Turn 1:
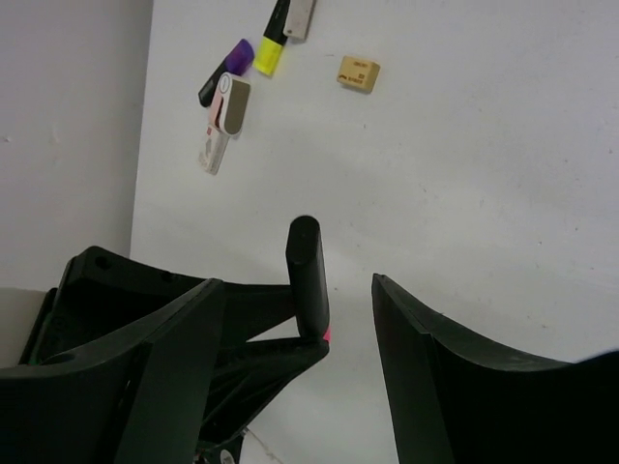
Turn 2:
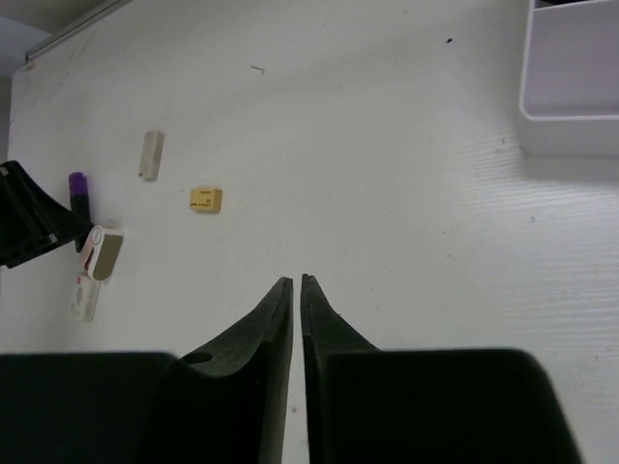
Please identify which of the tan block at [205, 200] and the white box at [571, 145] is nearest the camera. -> The white box
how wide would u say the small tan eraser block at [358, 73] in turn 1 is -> Approximately 0.024 metres
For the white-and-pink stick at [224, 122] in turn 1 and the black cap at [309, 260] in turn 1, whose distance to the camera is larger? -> The white-and-pink stick
